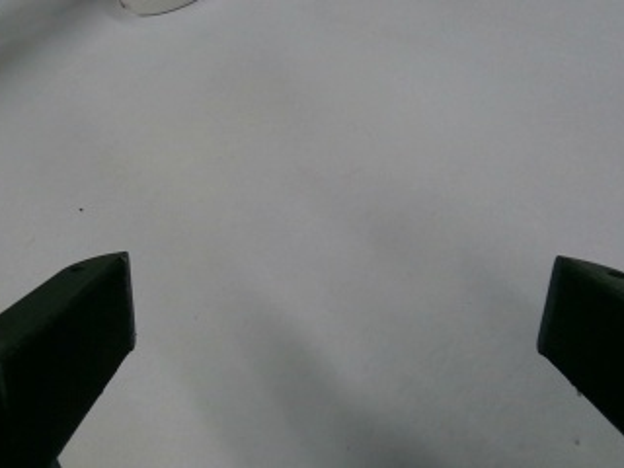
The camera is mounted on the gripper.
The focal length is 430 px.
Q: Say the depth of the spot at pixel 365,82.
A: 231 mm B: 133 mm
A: A
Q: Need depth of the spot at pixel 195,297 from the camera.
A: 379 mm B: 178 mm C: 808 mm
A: B
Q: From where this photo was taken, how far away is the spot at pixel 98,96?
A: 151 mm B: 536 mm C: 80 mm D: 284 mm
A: D
